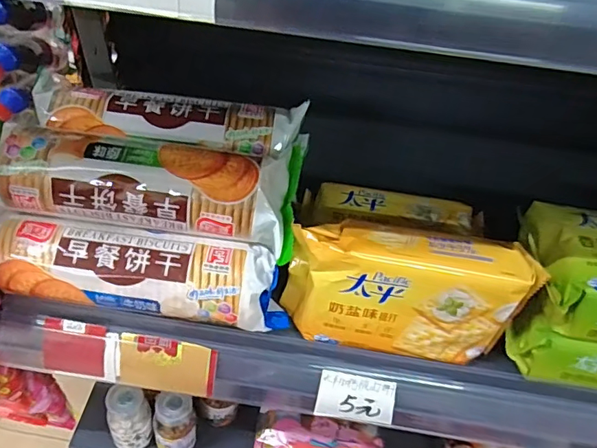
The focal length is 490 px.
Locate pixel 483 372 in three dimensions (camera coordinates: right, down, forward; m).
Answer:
(0.127, 0.103, 0.349)

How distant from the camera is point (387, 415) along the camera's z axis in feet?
1.139

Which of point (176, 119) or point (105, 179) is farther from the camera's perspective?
point (176, 119)

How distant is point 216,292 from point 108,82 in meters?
0.291

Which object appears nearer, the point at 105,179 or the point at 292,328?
the point at 105,179

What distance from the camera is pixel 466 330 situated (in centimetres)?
32.5

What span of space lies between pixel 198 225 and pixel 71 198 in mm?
82

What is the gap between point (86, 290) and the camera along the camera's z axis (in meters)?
0.312

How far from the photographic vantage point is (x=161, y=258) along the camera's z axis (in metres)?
0.313

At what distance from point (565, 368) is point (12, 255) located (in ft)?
1.204

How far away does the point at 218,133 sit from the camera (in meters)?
0.346

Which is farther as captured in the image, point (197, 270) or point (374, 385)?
point (374, 385)

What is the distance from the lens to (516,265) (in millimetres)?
298

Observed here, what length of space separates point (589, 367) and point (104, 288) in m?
0.317

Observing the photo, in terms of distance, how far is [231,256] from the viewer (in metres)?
0.319

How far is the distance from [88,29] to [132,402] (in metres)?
0.361

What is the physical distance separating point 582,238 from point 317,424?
12.82 inches

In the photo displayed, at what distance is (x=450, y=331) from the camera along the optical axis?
326 millimetres

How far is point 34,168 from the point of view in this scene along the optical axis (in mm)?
291

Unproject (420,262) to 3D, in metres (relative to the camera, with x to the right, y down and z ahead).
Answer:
(0.071, 0.022, 0.294)

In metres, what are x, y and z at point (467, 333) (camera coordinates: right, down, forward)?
(0.109, 0.071, 0.326)
